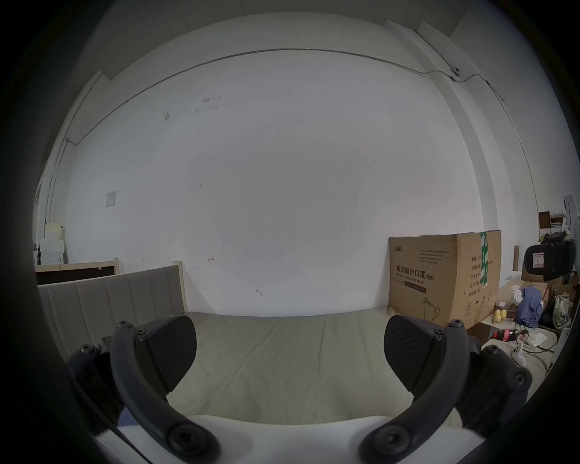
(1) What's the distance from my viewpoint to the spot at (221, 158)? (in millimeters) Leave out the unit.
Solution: 1158
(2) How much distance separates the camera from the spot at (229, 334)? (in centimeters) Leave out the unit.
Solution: 79.0
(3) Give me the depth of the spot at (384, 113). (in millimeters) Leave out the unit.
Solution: 1142
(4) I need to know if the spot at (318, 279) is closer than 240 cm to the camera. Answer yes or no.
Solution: yes
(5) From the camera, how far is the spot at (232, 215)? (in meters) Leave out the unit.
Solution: 1.134
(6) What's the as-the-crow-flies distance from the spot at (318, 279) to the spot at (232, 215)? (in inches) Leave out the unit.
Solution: 28.6
